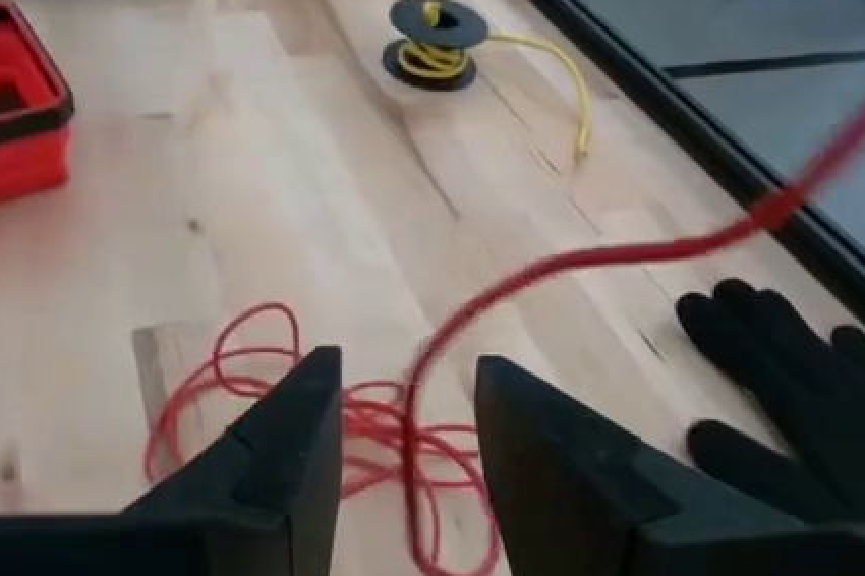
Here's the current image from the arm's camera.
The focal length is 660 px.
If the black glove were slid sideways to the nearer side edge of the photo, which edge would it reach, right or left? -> Right
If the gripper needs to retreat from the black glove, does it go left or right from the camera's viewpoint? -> Left
